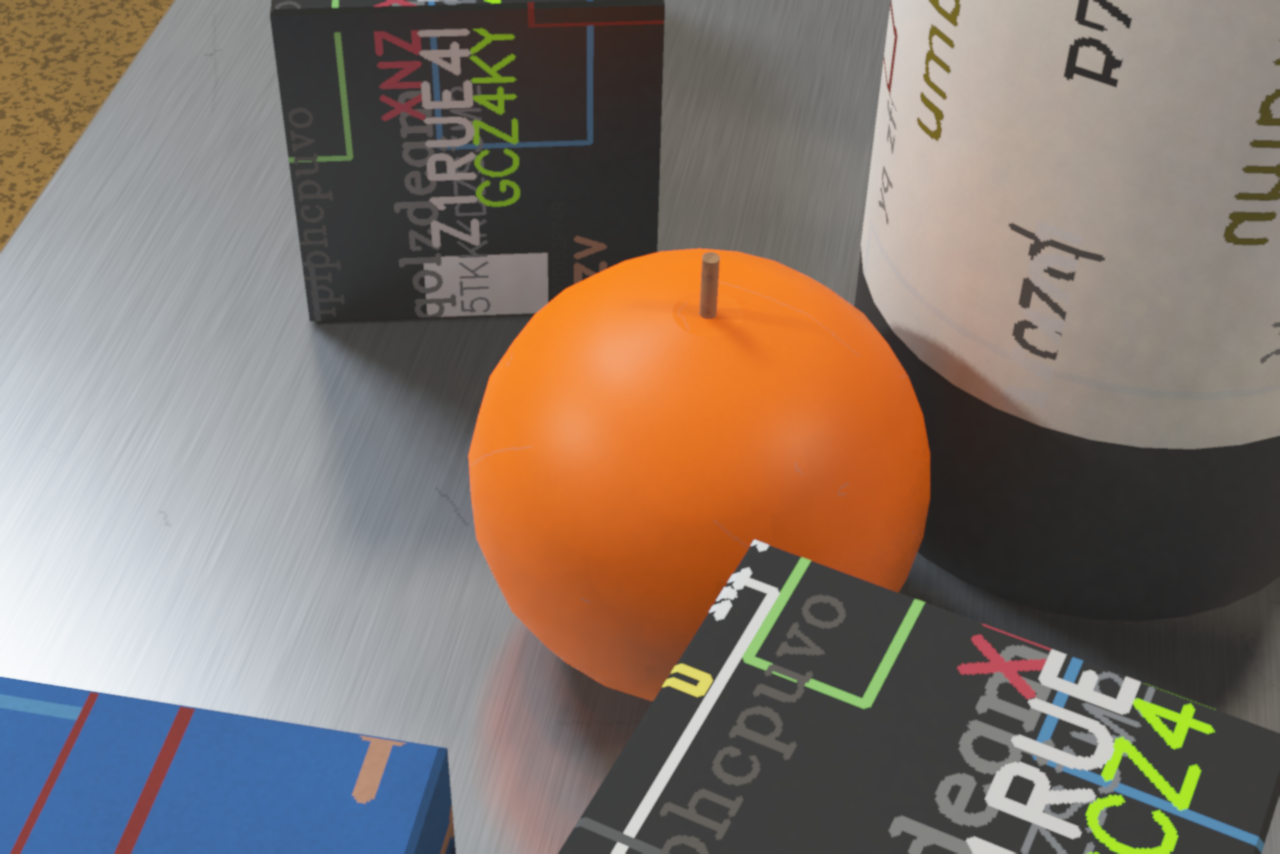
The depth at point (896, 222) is 30.1 centimeters.
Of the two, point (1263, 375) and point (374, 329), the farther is point (374, 329).
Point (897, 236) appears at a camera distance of 30.2 centimeters.
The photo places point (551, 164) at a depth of 35.1 centimeters.
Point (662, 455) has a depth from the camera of 26.4 centimeters.
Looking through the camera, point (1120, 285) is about 27.4 centimeters away.
